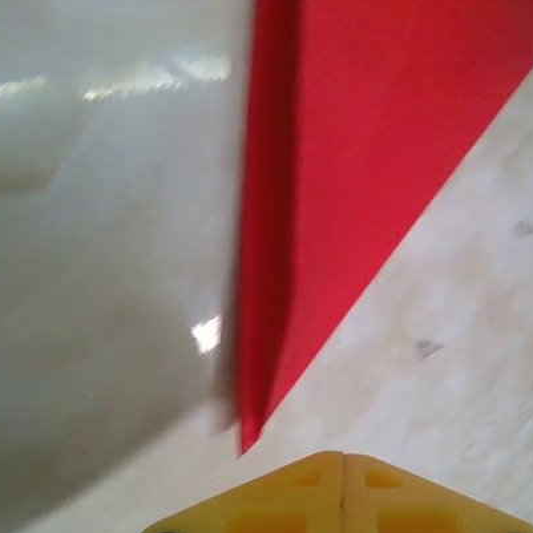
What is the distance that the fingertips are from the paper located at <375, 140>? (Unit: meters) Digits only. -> 0.070
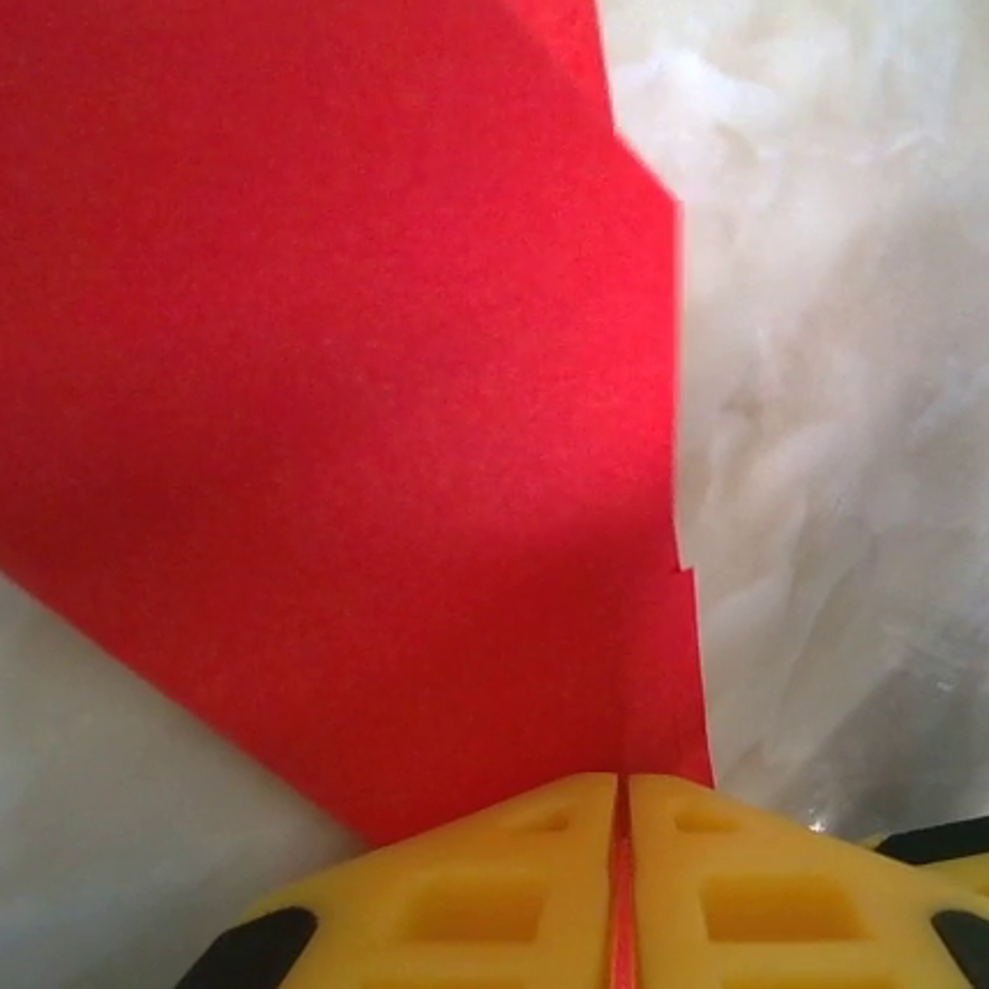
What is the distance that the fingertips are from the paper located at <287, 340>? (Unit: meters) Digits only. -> 0.059
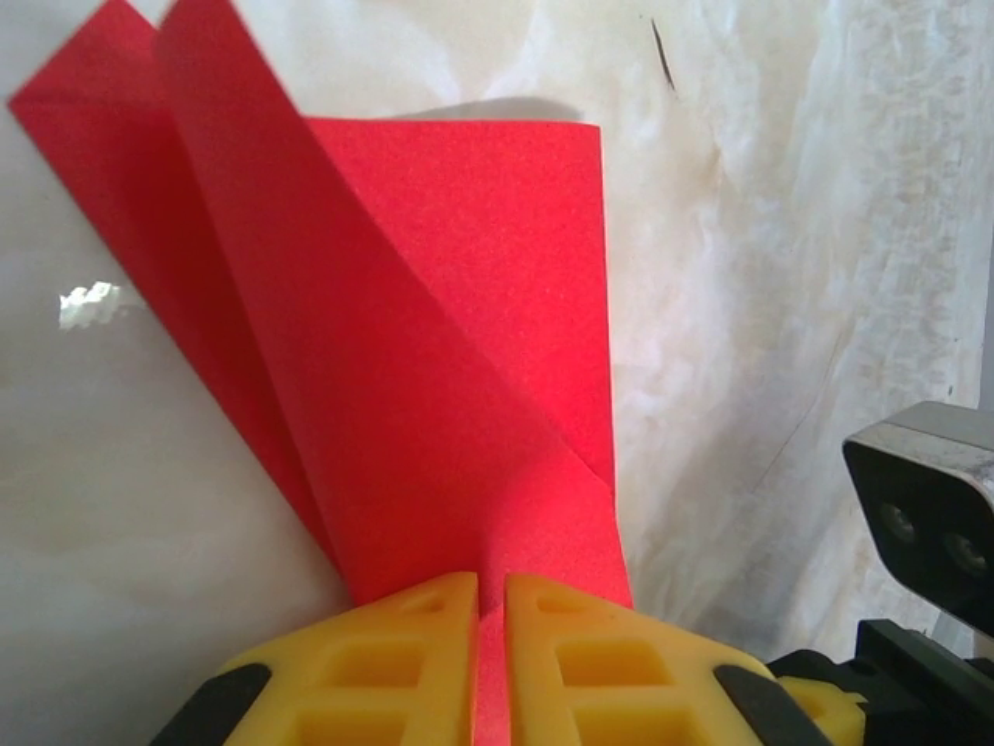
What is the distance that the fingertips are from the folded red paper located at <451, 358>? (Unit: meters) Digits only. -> 0.039
